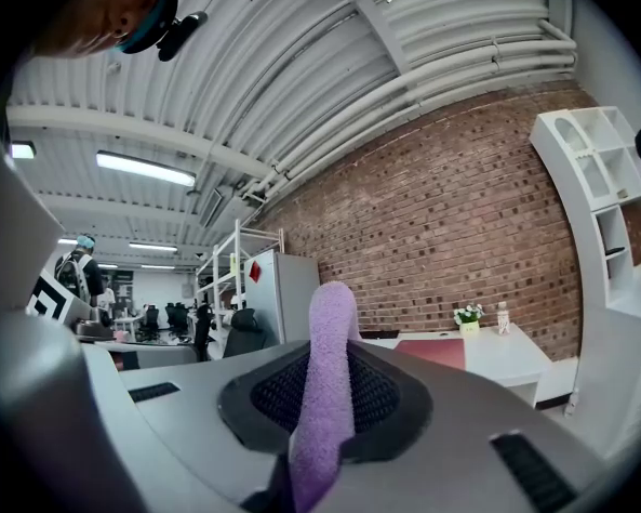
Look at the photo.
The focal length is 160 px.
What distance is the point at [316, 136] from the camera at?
4.3 ft.
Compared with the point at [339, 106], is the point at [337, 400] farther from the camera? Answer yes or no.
No.
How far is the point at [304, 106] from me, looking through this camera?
4.3 ft.
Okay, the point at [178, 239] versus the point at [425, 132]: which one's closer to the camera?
The point at [425, 132].
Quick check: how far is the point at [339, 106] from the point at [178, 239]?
14.8 ft.
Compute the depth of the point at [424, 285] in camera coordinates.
3.5 ft.
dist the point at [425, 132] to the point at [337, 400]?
5.9 ft.
